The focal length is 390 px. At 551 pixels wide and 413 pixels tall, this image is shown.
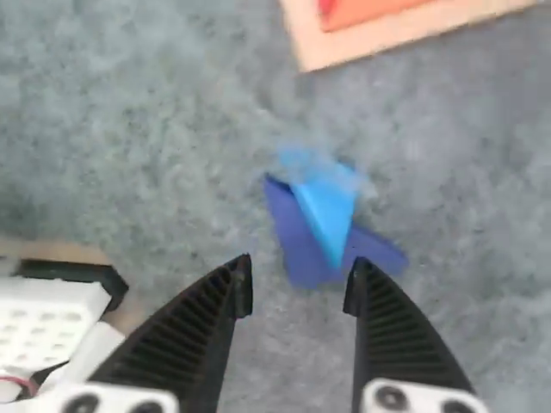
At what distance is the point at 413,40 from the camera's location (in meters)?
0.13

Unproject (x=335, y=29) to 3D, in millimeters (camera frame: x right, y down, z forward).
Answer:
(19, -51, 116)

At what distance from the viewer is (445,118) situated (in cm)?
14.0

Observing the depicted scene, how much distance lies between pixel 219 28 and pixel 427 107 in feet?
0.25

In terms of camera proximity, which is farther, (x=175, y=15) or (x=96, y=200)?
(x=96, y=200)

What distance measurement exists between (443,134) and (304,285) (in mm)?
81

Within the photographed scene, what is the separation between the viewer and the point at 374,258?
0.516 feet

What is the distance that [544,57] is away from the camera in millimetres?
133

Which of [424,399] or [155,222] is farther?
[155,222]

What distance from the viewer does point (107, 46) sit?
0.13 m

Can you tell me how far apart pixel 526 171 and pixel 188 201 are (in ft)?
0.43

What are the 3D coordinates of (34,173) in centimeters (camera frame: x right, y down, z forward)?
(-8.7, -1.1, 14.4)

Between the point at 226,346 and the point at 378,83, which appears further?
the point at 378,83

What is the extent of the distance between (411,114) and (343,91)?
26 millimetres

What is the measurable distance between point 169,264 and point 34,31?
0.09 meters

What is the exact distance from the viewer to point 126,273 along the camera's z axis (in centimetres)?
16.3

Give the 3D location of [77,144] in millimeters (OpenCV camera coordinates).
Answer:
(-69, -20, 140)

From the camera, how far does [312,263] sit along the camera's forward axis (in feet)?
0.52

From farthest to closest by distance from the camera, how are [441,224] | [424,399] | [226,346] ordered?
[441,224] > [226,346] > [424,399]

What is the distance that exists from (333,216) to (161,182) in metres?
0.07

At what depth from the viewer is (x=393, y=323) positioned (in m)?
0.10

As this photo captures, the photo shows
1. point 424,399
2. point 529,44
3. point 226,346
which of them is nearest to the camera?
point 424,399

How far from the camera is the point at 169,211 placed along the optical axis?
0.15 meters
